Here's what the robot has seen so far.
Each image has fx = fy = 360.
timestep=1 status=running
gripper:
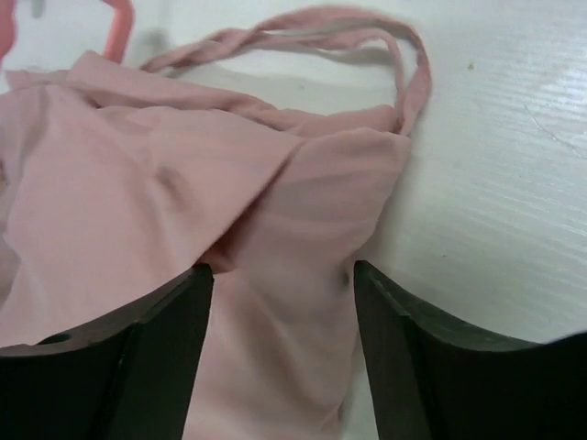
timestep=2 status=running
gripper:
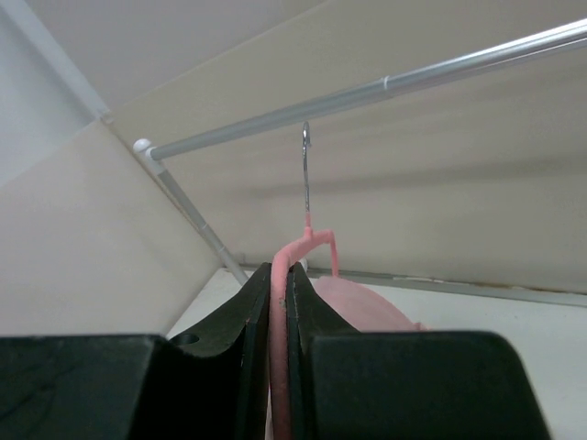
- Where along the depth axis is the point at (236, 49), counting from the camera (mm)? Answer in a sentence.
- Along the camera's viewing axis, the point at (236, 49) is 616 mm out.
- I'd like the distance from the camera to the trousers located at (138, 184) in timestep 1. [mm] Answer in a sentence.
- Seen from the camera, the trousers located at (138, 184) in timestep 1 lies at a depth of 234 mm.
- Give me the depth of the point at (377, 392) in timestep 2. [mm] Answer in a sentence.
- From where the picture was taken, the point at (377, 392) in timestep 2 is about 30 mm away.
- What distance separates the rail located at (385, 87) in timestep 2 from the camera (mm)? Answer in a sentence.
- The rail located at (385, 87) in timestep 2 is at a depth of 322 mm.
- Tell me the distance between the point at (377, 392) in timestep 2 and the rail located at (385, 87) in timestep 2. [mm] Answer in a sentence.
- distance from the point at (377, 392) in timestep 2 to the rail located at (385, 87) in timestep 2 is roughly 330 mm
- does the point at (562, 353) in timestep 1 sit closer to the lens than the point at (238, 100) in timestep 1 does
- Yes
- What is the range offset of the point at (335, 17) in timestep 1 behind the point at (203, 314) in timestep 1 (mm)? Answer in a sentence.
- The front-to-back separation from the point at (203, 314) in timestep 1 back to the point at (335, 17) in timestep 1 is 48 mm.
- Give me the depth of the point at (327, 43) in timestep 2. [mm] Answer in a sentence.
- The distance from the camera to the point at (327, 43) in timestep 2 comes out to 534 mm.
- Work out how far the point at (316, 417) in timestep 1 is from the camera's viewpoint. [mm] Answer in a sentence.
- In camera coordinates, the point at (316, 417) in timestep 1 has a depth of 194 mm.
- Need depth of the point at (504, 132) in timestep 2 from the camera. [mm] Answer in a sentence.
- Relative to the camera, the point at (504, 132) in timestep 2 sits at a depth of 493 mm.
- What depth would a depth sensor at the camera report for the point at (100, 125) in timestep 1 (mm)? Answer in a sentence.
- In camera coordinates, the point at (100, 125) in timestep 1 has a depth of 248 mm.
